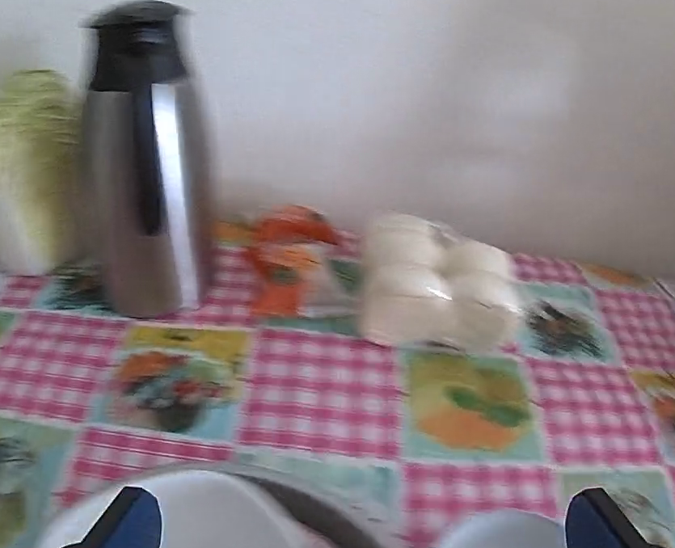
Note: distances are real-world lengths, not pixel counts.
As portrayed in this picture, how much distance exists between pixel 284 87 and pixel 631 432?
0.494m

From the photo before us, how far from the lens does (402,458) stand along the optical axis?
347mm

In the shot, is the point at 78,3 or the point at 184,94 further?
the point at 78,3

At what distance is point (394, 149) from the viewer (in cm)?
56.3

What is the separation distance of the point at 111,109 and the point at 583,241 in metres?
0.581

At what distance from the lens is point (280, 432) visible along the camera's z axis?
1.166ft

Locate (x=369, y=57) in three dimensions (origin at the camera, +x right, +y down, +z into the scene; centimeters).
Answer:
(3.1, -23.5, 50.1)

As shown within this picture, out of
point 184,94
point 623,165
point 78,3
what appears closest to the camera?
point 184,94

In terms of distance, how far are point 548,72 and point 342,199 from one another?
0.950 ft

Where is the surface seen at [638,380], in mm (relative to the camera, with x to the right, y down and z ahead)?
(307, 99, 431)

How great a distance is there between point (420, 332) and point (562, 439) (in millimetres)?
154

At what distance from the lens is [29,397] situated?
1.150 ft

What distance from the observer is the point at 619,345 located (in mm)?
473

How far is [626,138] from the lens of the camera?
1.745ft

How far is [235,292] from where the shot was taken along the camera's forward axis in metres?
0.482

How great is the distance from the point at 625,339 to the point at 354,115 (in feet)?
1.284

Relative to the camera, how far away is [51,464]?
307 mm

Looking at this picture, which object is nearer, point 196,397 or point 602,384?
point 196,397

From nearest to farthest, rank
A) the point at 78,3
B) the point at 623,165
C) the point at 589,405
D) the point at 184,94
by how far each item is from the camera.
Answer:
the point at 184,94
the point at 589,405
the point at 78,3
the point at 623,165

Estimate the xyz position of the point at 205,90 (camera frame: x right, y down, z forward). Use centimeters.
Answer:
(-14.7, -20.9, 52.0)

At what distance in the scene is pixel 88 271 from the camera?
49.1 cm

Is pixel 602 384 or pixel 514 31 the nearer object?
pixel 602 384

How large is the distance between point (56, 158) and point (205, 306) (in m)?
0.206
